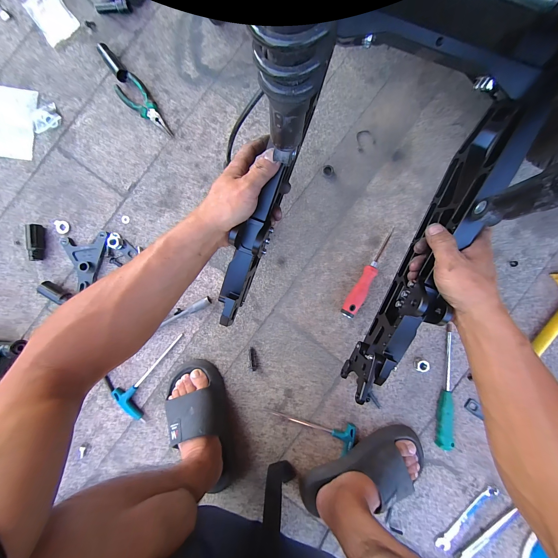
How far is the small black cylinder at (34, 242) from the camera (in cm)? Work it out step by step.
Edge pixels: (35, 224), (35, 261)
True size across the view: about 7.9 cm
Size in the image = 261 - 224 = 37 px
Focal length: about 240 px
Depth = focal length * true size / size in the image = 240 * 7.9 / 37 = 51.2 cm
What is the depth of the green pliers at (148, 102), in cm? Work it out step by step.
Edge pixels: (127, 71), (173, 136)
True size across the view: about 17.2 cm
Size in the image = sqrt((173 - 127)^2 + (136 - 71)^2) = 80 px
Depth = focal length * true size / size in the image = 240 * 17.2 / 80 = 51.6 cm
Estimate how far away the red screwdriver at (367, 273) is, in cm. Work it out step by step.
Edge pixels: (393, 229), (342, 313)
True size across the view: about 20.3 cm
Size in the image = sqrt((393 - 342)^2 + (313 - 229)^2) = 98 px
Depth = focal length * true size / size in the image = 240 * 20.3 / 98 = 49.7 cm
